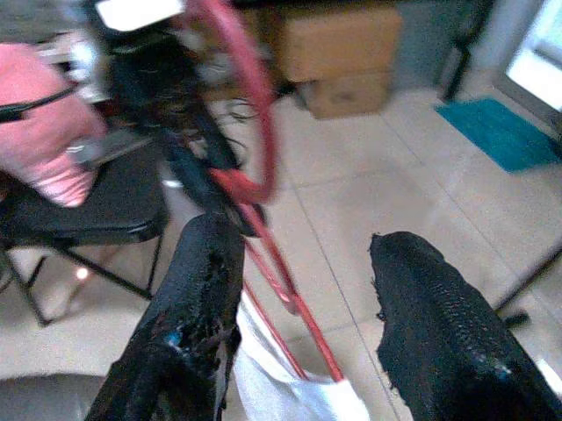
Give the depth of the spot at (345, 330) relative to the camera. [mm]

Looks like 930 millimetres.

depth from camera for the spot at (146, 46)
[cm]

It's about 17.1 centimetres away.

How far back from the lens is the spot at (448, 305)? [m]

About 0.066 metres.

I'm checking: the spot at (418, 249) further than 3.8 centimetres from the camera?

Yes.

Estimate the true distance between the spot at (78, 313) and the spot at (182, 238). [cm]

My estimate is 109.6 centimetres.

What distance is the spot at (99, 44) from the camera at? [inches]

Close to 6.8 inches.

